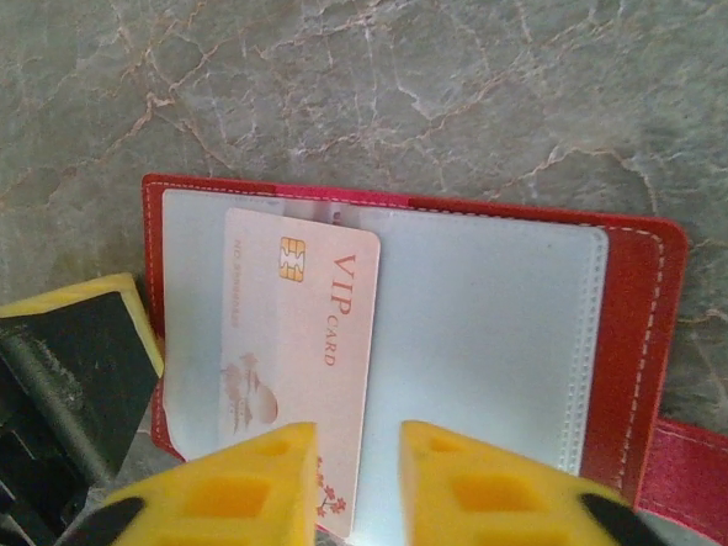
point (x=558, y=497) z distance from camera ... 0.064 m
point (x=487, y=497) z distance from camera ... 0.073 m
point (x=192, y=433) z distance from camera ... 0.172 m
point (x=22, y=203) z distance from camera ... 0.218 m
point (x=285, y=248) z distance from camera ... 0.139 m
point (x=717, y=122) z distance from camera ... 0.090 m
